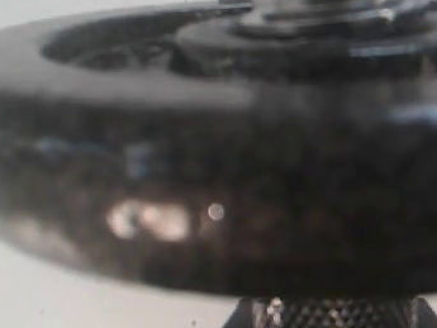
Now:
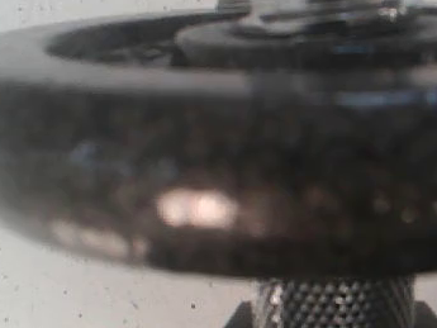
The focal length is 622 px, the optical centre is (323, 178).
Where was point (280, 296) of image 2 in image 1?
moved
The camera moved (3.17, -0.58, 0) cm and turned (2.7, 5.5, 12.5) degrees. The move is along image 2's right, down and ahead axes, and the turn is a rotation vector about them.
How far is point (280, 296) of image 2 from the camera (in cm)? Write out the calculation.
In image 1: it moved, so can't triangulate
Depth: about 8.3 cm
